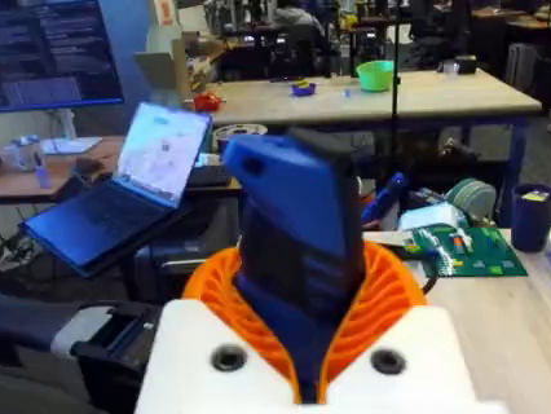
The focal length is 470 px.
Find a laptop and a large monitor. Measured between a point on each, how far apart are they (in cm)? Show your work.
Laptop: pixel (95, 225), depth: about 101.8 cm
Large monitor: pixel (31, 44), depth: about 170.2 cm
Difference across the image: about 83.4 cm
Depth difference = 170.2 - 101.8 = 68.4 cm
Total distance = sqrt(difference across the image^2 + depth difference^2) = sqrt(83.4^2 + 68.4^2) = 107.9 cm
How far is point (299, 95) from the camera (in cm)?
253.8
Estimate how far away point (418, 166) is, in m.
2.39
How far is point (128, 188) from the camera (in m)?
1.16
